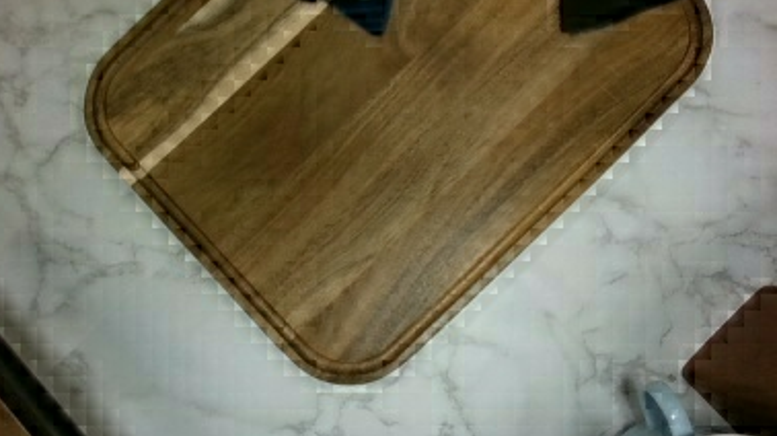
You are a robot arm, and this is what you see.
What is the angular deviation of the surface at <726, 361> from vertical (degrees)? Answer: 17°
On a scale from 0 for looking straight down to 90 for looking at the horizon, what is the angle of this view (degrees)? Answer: 3°
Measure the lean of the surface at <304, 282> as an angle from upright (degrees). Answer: 89°
